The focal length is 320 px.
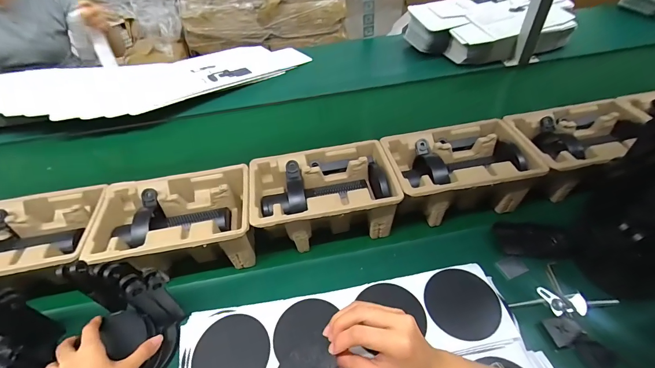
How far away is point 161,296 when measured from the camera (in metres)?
0.412

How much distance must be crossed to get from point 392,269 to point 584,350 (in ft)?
0.825

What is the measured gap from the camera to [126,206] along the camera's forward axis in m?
0.530

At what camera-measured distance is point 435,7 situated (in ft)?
3.176

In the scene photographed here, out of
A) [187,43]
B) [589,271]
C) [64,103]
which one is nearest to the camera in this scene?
[589,271]

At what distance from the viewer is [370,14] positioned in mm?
1059

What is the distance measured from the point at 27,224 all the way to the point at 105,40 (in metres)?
0.827

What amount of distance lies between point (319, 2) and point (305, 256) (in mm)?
1662

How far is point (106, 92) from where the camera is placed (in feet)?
2.825

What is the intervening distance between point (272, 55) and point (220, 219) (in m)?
0.737

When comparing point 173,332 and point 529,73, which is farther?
point 529,73

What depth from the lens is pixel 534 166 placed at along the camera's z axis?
49.1 cm

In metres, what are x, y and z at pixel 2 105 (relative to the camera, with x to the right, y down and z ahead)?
(-0.806, -0.196, 0.796)

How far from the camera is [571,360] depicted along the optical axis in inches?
15.43

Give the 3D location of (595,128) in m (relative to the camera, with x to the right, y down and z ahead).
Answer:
(0.476, -0.099, 0.572)

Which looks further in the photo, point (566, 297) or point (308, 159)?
point (308, 159)

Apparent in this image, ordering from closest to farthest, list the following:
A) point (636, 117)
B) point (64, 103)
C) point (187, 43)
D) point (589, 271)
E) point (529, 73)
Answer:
point (589, 271)
point (636, 117)
point (64, 103)
point (529, 73)
point (187, 43)

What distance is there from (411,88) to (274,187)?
90.5 cm

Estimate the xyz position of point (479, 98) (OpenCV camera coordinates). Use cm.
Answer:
(52.4, -29.7, 110.9)

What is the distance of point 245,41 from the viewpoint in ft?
6.212

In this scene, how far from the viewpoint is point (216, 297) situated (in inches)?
19.95

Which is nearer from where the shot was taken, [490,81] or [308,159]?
[308,159]

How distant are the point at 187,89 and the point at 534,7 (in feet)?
3.059
